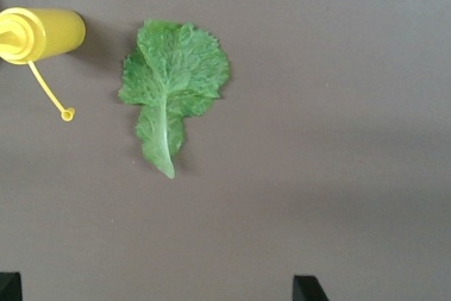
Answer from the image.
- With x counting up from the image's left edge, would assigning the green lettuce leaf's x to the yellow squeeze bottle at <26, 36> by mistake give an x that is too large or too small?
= too large
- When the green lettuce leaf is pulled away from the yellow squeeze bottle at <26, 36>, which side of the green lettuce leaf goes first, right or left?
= right
